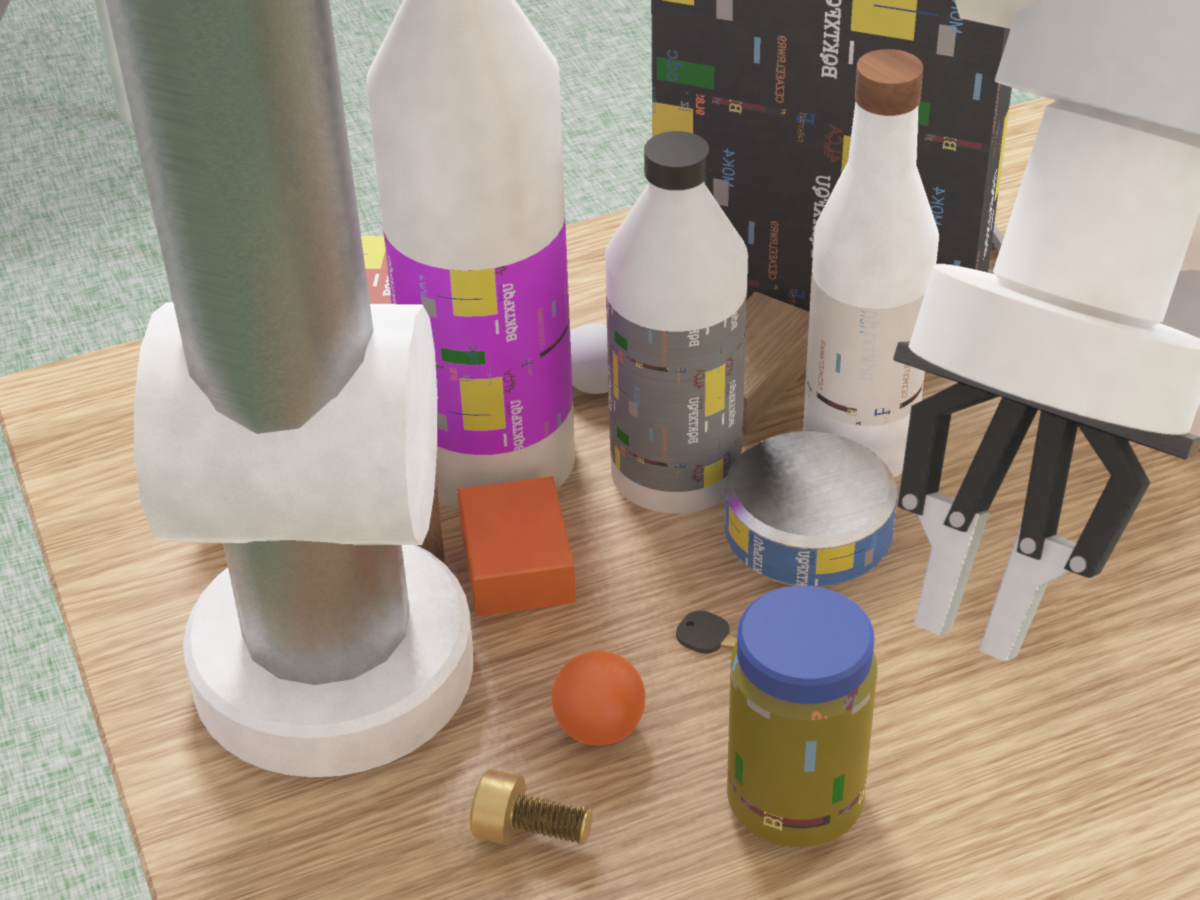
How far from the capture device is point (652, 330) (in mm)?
965

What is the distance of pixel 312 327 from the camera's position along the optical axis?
0.782 meters

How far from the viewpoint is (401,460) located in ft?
2.658

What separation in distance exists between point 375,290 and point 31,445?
20.4 centimetres

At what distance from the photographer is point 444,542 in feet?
3.379

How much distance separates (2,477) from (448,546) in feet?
4.436

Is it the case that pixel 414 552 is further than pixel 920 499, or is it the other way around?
pixel 414 552

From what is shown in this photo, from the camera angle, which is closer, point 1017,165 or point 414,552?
point 414,552

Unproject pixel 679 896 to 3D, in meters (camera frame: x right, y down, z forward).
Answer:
(0.034, 0.190, 0.864)

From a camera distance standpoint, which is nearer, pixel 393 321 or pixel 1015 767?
pixel 393 321

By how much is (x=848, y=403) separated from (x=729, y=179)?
0.153 meters

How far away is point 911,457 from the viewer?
1.946 feet

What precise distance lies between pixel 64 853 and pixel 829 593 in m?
1.211

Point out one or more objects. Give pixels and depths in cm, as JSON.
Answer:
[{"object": "jar", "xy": [800, 715], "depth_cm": 82.0}, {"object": "bolt", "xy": [522, 812], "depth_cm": 87.4}]

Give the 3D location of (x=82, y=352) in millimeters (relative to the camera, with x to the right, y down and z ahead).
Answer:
(-615, -116, 2410)

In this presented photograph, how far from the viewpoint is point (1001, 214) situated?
48.53 inches

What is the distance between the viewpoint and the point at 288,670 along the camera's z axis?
0.910 m

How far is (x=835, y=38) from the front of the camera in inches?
40.04
